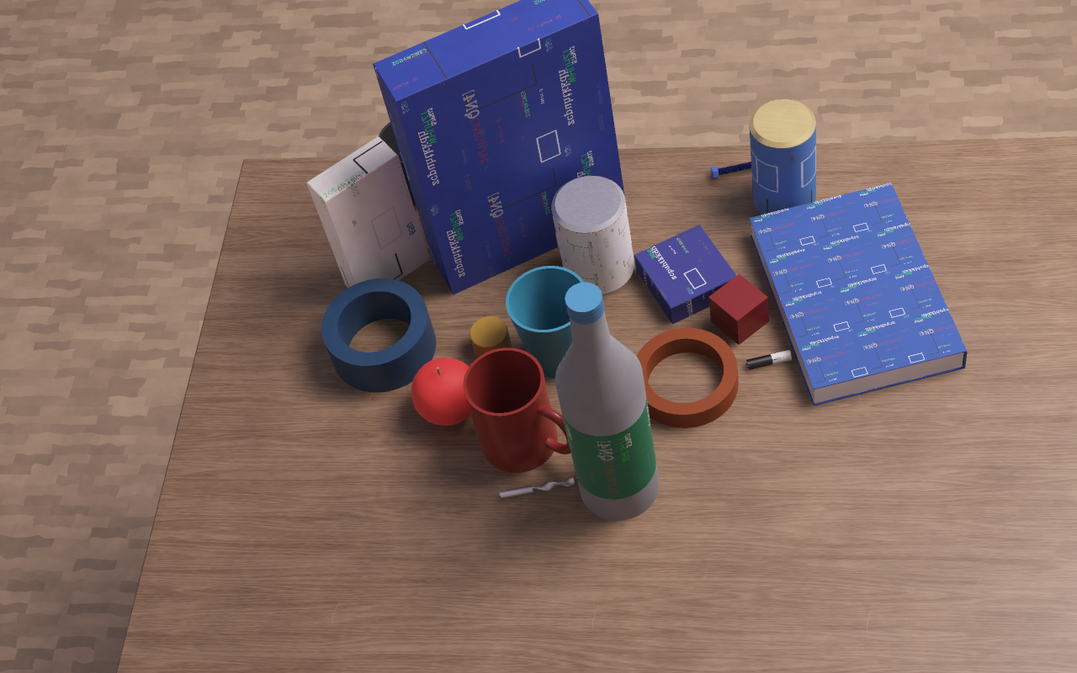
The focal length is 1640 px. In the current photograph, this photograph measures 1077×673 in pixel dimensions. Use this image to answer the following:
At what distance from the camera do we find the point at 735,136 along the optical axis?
9.218ft

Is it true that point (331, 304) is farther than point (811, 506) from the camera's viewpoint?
Yes

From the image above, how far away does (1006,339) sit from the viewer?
1603 millimetres

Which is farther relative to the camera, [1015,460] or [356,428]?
[356,428]

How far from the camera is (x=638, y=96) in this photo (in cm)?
289.5

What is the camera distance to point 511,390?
1.61 metres

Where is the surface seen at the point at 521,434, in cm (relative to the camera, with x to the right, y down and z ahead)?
(-1.6, 9.2, 153.8)

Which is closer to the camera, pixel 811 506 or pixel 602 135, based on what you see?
pixel 811 506

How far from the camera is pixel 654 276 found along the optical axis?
1671mm

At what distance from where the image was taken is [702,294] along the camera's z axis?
165.2cm

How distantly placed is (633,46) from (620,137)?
219 mm

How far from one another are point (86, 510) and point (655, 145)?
1.12 m

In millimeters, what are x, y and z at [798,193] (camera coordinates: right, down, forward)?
(267, -147, 1687)

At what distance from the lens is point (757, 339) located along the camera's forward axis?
1643 mm

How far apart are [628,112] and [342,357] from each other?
1.35 meters

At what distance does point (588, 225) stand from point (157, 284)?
1369 mm

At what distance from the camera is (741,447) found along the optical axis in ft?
5.16
